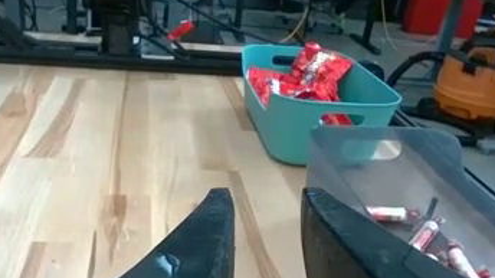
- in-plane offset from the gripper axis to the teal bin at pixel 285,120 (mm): right by 42; down by 94
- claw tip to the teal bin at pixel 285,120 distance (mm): 361
